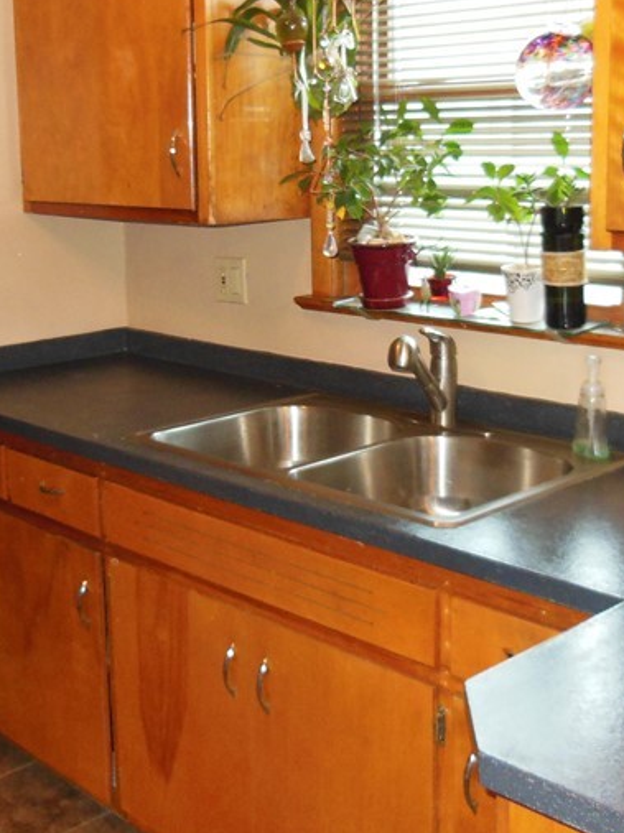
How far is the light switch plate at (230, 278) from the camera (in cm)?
308.4
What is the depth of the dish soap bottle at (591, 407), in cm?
221.4
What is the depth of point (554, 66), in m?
1.94
